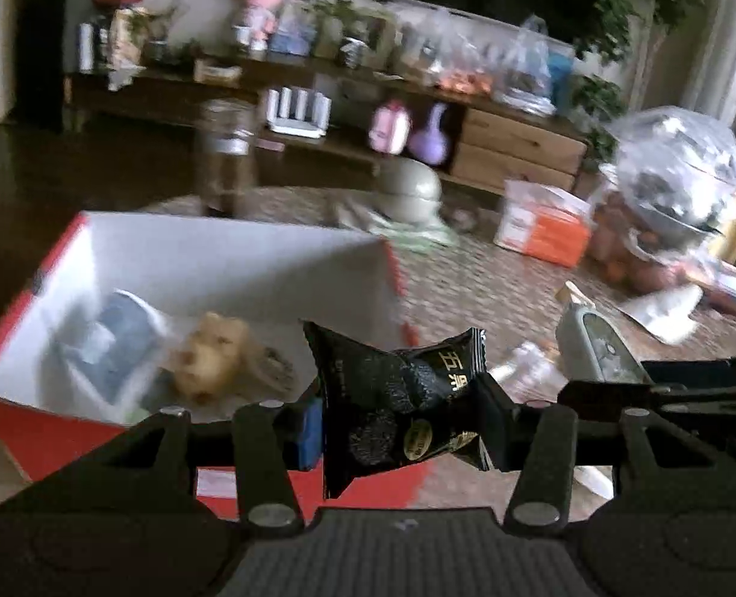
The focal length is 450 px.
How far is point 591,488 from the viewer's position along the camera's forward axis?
0.323m

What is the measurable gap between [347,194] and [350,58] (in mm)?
1334

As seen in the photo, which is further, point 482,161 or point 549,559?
point 482,161

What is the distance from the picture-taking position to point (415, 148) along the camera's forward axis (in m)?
1.767

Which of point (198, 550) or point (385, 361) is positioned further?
point (385, 361)

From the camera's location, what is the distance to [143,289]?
1.267 feet

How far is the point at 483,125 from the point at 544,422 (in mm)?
1718

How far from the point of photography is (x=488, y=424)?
11.8 cm

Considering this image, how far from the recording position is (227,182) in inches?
17.25

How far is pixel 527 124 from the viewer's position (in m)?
1.573

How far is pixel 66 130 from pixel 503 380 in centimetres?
253.3

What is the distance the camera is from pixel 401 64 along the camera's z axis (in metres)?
1.647

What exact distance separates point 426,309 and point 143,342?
0.297m

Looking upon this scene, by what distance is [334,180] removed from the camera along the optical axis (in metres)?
1.865

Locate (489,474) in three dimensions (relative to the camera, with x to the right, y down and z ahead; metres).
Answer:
(0.095, 0.142, 0.334)

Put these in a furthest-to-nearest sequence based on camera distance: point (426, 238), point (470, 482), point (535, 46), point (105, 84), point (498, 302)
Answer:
1. point (105, 84)
2. point (535, 46)
3. point (426, 238)
4. point (498, 302)
5. point (470, 482)

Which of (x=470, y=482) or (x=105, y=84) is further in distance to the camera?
(x=105, y=84)

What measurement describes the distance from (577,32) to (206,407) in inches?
76.22

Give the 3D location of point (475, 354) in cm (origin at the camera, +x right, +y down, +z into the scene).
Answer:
(3.6, 1.9, 14.9)

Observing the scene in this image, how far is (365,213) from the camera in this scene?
0.622 meters

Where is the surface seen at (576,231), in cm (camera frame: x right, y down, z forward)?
(29.9, -9.4, 59.9)

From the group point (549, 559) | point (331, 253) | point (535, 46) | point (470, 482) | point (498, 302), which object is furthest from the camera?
point (535, 46)

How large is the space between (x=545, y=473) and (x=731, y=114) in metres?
1.987
